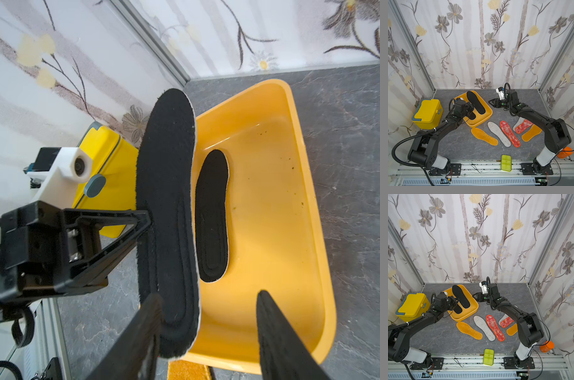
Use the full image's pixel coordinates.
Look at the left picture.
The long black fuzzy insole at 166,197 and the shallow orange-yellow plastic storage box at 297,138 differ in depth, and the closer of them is the long black fuzzy insole.
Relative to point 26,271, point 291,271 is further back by 88 mm.
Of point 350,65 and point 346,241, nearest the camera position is point 346,241.
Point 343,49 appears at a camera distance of 337 mm.
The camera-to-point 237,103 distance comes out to 365 mm.
